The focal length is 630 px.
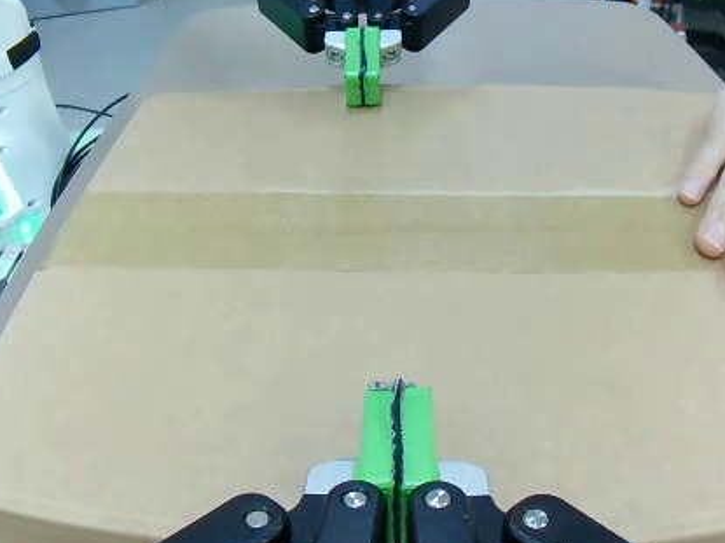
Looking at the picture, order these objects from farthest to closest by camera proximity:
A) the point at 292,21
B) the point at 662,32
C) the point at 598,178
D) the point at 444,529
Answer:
the point at 662,32
the point at 292,21
the point at 598,178
the point at 444,529

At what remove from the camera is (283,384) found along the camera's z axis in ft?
0.59

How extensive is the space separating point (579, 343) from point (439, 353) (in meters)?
0.04

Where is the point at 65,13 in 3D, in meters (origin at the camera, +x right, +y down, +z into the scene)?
(-1.874, -1.608, 3.436)

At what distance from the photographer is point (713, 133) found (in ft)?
0.79

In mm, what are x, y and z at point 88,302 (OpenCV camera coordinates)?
(-97, 12, 209)

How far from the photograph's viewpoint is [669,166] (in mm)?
257

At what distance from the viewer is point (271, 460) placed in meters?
0.16

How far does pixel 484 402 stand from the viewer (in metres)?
0.17

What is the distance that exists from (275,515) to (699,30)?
10.227 ft

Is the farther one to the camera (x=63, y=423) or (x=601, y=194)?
(x=601, y=194)

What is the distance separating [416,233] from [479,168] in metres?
0.05

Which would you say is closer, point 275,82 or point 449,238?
point 449,238

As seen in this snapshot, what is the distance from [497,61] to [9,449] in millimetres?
543

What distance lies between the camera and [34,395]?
0.18 m

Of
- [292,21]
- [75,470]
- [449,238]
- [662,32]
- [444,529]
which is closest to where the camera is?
[444,529]

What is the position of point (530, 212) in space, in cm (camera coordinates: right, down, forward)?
(6.5, -2.3, 23.7)

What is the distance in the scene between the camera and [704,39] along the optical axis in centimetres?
253.3

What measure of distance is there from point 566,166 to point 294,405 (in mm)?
159

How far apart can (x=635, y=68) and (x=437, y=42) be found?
8.05 inches

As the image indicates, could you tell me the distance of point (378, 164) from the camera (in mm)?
266

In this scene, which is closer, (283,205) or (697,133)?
(283,205)

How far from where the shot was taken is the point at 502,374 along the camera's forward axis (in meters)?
0.18
